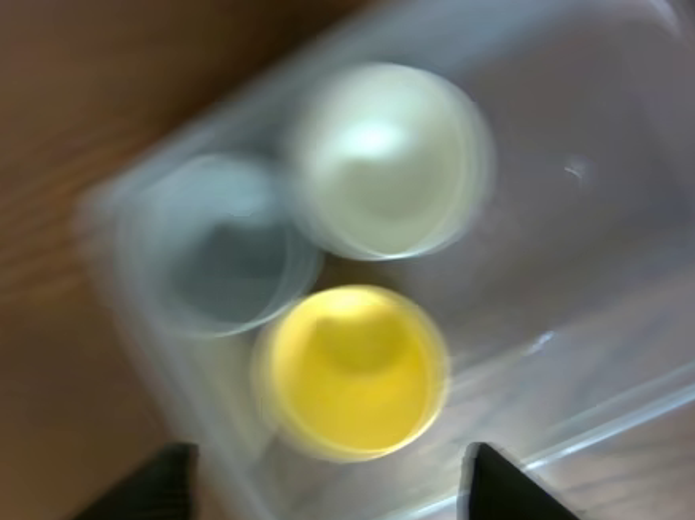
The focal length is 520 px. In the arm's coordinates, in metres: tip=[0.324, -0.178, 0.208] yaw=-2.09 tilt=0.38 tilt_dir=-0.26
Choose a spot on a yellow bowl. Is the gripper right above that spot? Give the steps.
Yellow bowl: pixel (353, 352)
Going straight down, the gripper lands at: (350, 328)
Gap right in the image: about 0.001 m
Gap up in the image: about -0.014 m
Image right, in the arm's axes = (cos(yaw), sin(yaw)) = (cos(-2.09), sin(-2.09)) = (-0.496, -0.868)
Image up, in the arm's axes = (-sin(yaw), cos(yaw)) = (0.868, -0.496)
Move = gap right * image right + gap up * image up = 0.001 * (-0.496, -0.868) + (-0.014) * (0.868, -0.496) = (-0.013, 0.006) m
New position = tip + move = (0.324, -0.178) + (-0.013, 0.006) = (0.311, -0.172) m
Length of the move = sqrt((-0.013)^2 + 0.006^2) = 0.014 m
Lined up (within 0.02 m)? 0.014 < 0.02, so yes
